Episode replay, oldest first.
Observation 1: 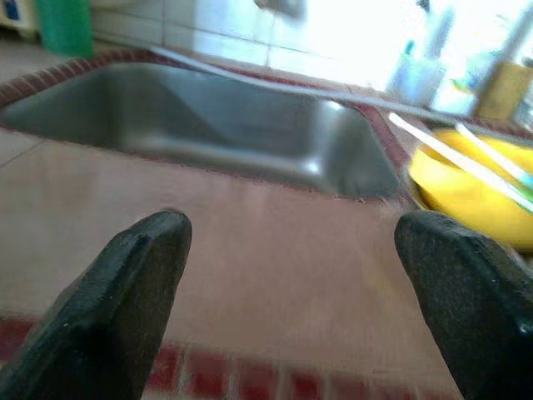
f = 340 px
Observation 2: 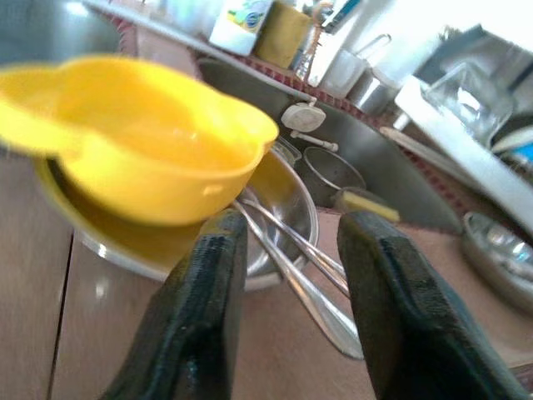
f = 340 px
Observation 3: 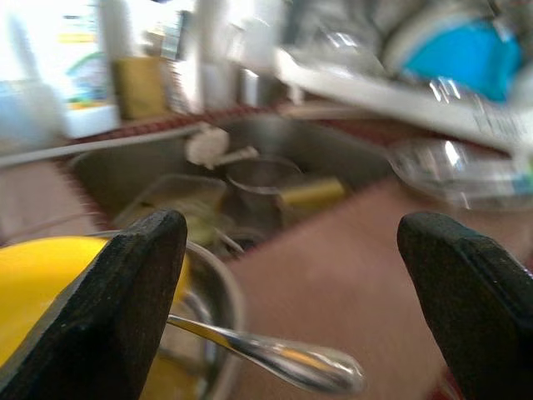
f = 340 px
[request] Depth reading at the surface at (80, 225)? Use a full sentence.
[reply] In camera coordinates, the surface at (80, 225) has a depth of 291 mm.
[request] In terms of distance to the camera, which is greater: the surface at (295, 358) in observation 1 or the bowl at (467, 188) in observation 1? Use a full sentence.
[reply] Seen from the camera, of the surface at (295, 358) in observation 1 and the bowl at (467, 188) in observation 1 the further one is the bowl at (467, 188) in observation 1.
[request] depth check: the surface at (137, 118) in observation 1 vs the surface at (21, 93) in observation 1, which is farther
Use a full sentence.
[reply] Of the surface at (137, 118) in observation 1 and the surface at (21, 93) in observation 1, the more distant from the viewpoint is the surface at (137, 118) in observation 1.
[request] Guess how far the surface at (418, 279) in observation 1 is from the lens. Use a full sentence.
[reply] Measured from the camera, the surface at (418, 279) in observation 1 is 91 mm away.
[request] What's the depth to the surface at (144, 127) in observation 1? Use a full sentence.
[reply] In camera coordinates, the surface at (144, 127) in observation 1 has a depth of 563 mm.
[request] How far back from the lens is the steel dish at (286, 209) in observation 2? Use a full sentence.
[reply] In camera coordinates, the steel dish at (286, 209) in observation 2 has a depth of 235 mm.
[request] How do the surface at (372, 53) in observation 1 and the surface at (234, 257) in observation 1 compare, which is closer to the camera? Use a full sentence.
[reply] When the surface at (372, 53) in observation 1 and the surface at (234, 257) in observation 1 are compared by distance to the camera, the closer is the surface at (234, 257) in observation 1.
